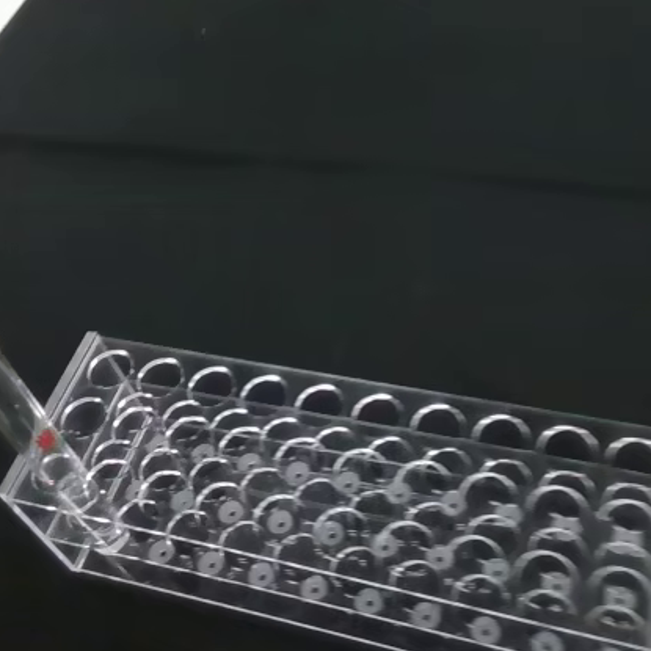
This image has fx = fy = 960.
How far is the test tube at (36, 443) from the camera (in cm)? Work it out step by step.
Actual size ≈ 1.5 cm
Endpoints: (23, 454), (57, 429)
Apparent size = √((57 - 23)² + (454 - 429)²) = 42 px
Distance = focal length · actual size / apparent size = 960 · 1.5 / 42 = 34.3 cm
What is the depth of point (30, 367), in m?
0.511
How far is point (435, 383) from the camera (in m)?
0.463
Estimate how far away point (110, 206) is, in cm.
58.1
